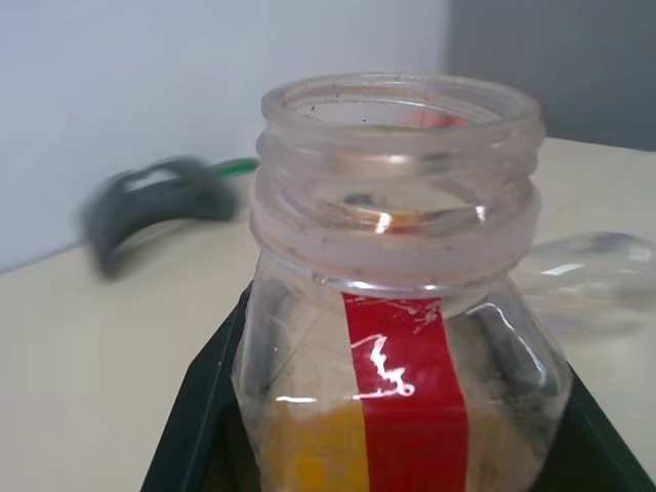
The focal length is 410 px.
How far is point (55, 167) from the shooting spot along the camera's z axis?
40.2 cm

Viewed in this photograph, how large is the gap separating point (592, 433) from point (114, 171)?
18.80 inches

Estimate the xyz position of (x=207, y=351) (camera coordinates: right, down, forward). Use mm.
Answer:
(-21, 18, 70)

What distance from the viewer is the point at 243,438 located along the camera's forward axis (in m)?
0.064

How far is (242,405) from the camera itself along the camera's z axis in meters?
0.063

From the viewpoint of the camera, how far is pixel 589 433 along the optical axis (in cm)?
6.1

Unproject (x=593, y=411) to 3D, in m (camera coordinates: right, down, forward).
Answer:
(0.043, 0.026, 0.064)

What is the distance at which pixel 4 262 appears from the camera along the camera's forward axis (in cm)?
39.9

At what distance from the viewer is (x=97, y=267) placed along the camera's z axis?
39.7 centimetres

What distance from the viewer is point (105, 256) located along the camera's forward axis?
40.9 cm

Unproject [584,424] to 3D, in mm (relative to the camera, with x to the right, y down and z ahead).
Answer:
(40, 27, 62)

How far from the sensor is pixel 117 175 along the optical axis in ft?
1.436

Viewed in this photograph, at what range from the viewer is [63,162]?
1.327ft
